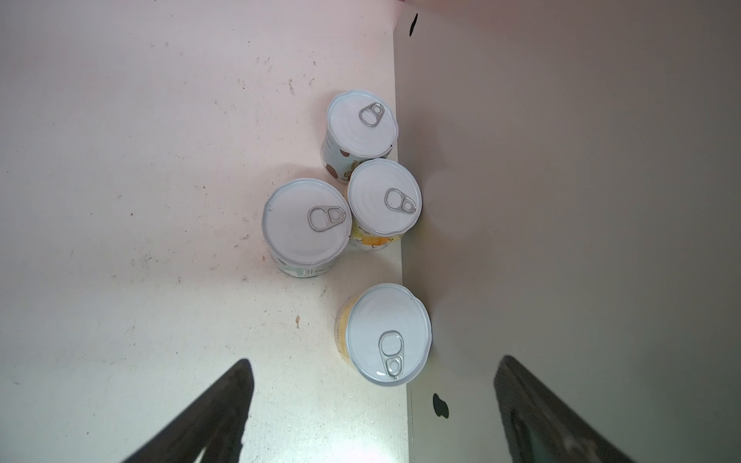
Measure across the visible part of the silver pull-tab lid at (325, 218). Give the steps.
Real span: about 3.2 cm
Endpoints: (307, 218), (345, 218)
Span in pixels = 345 - 307 = 38 px
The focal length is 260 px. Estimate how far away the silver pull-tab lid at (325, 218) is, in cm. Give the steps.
Depth = focal length * real span / span in pixels = 260 * 3.2 / 38 = 21.9 cm
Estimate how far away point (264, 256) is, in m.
0.260
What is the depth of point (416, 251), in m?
0.266
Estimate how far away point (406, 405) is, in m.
0.258
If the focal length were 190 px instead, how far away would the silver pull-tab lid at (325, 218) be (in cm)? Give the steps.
Depth = focal length * real span / span in pixels = 190 * 3.2 / 38 = 16.0 cm
